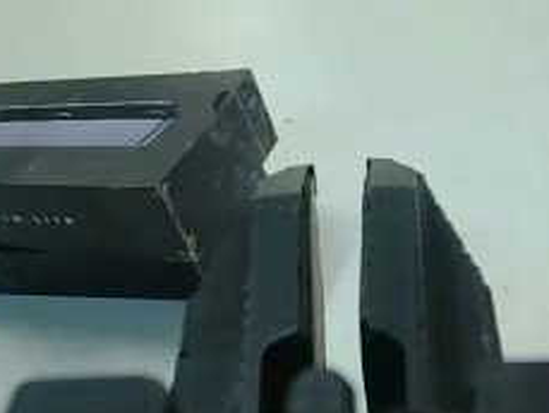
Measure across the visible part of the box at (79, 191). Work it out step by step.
Physical size ≈ 6.5 cm
Opposite edges: (73, 82), (85, 293)
Size in the image = √((85 − 73)² + (293 − 82)²) = 211 px
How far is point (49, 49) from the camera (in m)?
0.396
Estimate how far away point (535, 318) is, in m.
0.165
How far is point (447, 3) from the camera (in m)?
0.304
